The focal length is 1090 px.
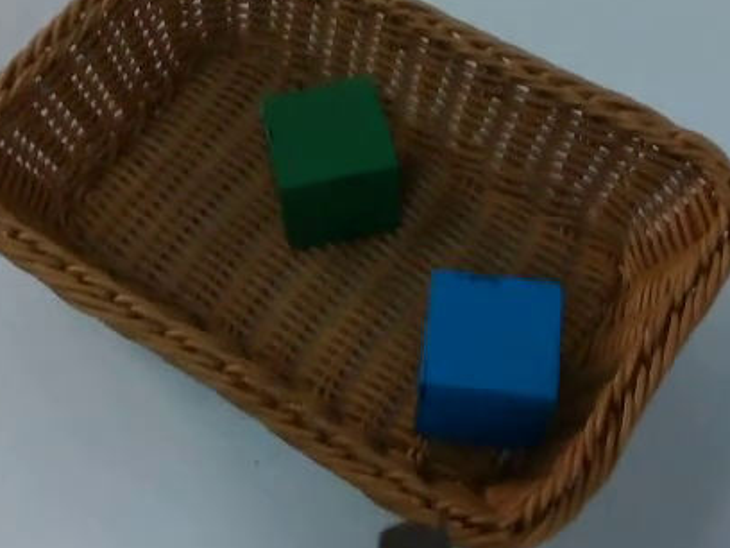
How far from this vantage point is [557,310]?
40.6cm

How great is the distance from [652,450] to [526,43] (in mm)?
217

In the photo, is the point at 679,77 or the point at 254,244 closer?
the point at 254,244

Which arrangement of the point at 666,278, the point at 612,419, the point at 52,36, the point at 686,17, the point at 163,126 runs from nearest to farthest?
the point at 612,419 → the point at 666,278 → the point at 52,36 → the point at 163,126 → the point at 686,17

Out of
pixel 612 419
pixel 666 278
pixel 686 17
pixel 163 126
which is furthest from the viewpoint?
pixel 686 17

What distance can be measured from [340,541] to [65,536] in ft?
0.360

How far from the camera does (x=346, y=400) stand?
17.49 inches

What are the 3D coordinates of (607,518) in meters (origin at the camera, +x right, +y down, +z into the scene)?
(0.095, 0.096, 0.431)

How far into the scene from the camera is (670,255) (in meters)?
0.447

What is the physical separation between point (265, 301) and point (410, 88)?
0.118 metres

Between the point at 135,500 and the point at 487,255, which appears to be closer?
the point at 135,500

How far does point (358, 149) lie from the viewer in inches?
17.46

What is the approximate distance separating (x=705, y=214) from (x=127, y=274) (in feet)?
0.790

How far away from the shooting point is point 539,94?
1.512ft

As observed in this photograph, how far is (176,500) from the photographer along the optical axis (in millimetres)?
436

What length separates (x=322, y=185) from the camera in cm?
43.9

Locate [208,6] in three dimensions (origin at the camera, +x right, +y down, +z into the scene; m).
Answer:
(-0.075, -0.127, 0.522)

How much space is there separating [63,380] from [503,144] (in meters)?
0.217

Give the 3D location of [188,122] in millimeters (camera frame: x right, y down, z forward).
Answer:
(-83, -71, 513)

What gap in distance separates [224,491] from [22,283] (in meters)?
0.137

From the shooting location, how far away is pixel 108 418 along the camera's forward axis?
1.488 feet

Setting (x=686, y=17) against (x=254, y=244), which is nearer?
(x=254, y=244)

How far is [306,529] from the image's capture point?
0.429 metres
